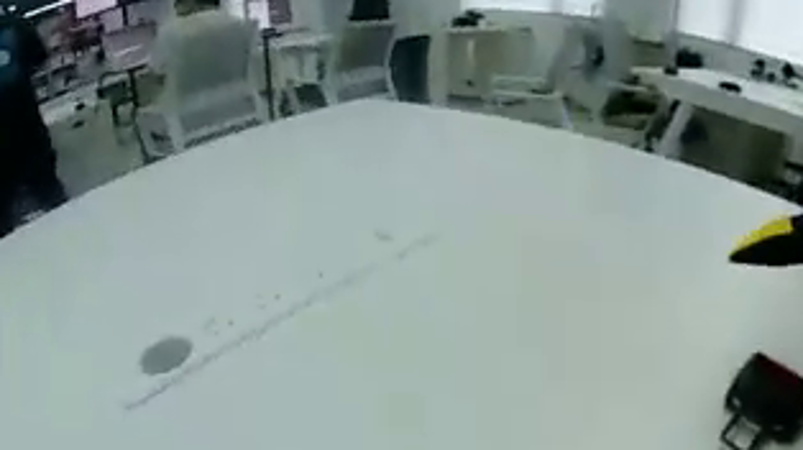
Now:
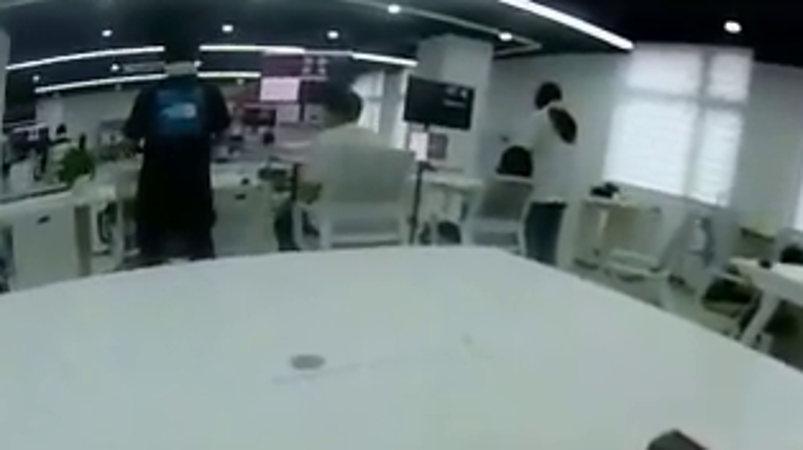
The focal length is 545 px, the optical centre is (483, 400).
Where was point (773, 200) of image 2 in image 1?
[653, 6]
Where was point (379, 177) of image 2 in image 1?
[223, 57]
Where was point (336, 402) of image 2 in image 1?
[231, 429]
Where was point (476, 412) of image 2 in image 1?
[453, 381]
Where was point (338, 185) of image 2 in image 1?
[180, 76]
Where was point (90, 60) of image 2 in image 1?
out of view
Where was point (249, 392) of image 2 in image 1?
out of view
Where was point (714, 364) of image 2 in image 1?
[705, 209]
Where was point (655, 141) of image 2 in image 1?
out of view
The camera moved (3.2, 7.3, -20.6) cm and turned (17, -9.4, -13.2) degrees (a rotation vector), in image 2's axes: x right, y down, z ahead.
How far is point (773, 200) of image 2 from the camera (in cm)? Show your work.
In image 1: (653, 6)
Lens distortion: too large to triangulate
Depth by eye: about 395.0 cm
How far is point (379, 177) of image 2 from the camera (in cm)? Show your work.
In image 1: (223, 57)
Lens distortion: too large to triangulate
Depth by eye: about 270.9 cm
